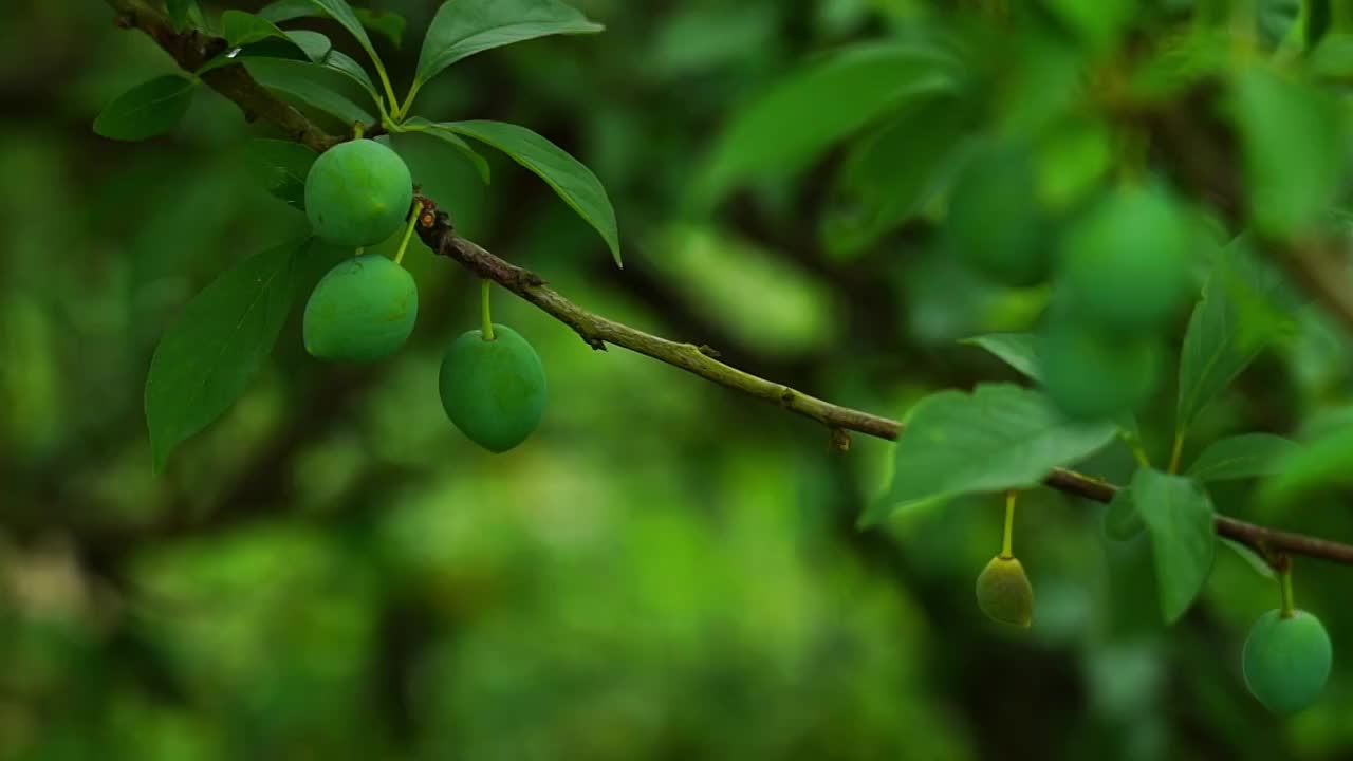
max dimension of the fruit cluster @ x=391, y=299 ... 8.9 cm.
the green leaf @ x=822, y=109 end-to-end length ... 5.9 cm.
the fruit cluster @ x=391, y=299 distance from viewpoint ... 64.6 cm.
the green plum @ x=1129, y=260 - width ... 2.7 cm.
